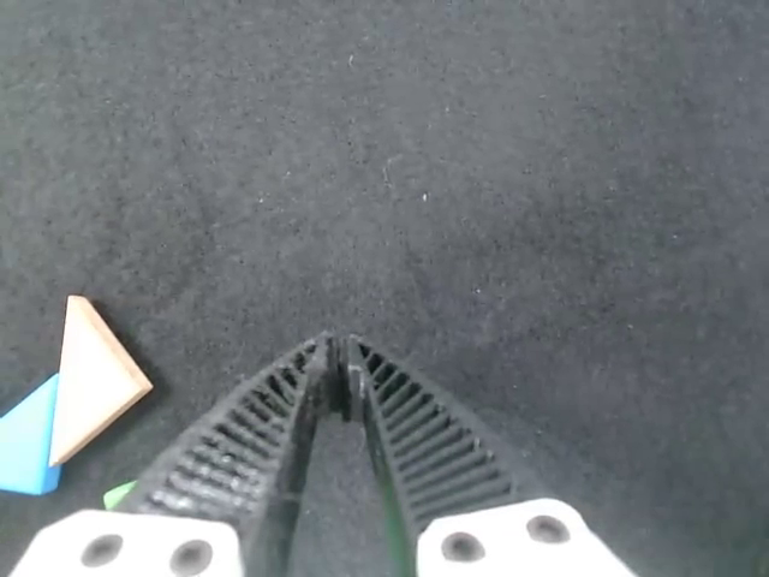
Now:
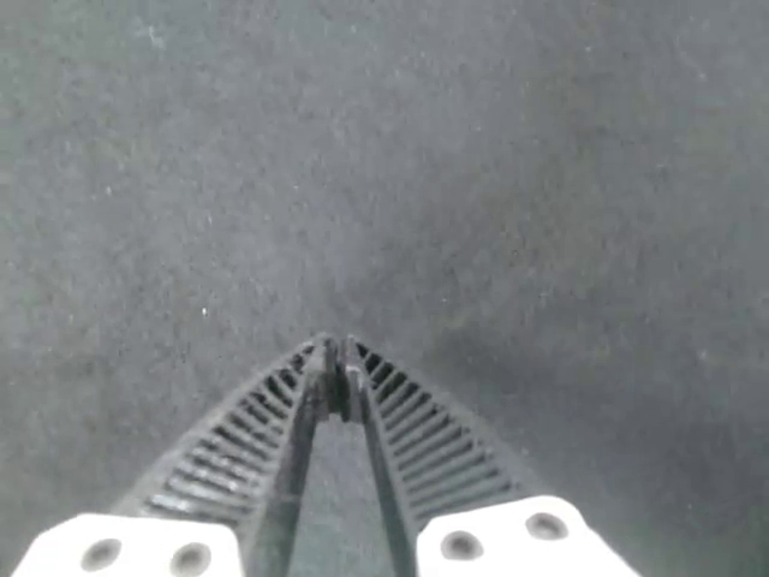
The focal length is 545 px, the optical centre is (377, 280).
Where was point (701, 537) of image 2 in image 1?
out of view
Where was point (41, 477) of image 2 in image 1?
[228, 322]
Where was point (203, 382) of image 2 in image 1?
[407, 264]
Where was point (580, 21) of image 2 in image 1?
out of view
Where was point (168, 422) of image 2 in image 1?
[366, 294]
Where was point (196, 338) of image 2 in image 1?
[408, 220]
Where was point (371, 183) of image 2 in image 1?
[615, 103]
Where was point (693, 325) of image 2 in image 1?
out of view
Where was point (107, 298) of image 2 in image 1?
[326, 165]
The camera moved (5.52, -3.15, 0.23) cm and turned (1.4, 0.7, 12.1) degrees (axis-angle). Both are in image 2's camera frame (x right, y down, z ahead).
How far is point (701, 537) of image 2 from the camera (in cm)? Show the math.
Match in image 1: out of view, so can't triangulate
Depth by eye ≈ 13.9 cm
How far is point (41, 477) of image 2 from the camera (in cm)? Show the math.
Match in image 1: (228, 322)
Lens distortion: small
Corrected for the turn = (228, 322) rotated by (-1.4, -0.7, -12.1) degrees = (234, 367)
Parallax in x = 234 - 41 = 193 px
Pixels from centre = 234 - 377 = -143 px
Depth = (focal length · move right - pixels from centre · move ahead) / parallax = (545 · 5.52 - (-143) · 0.23) / 193 = (3008.4 - (-32.89)) / 193 = 3041.29 / 193 = 15.8 cm
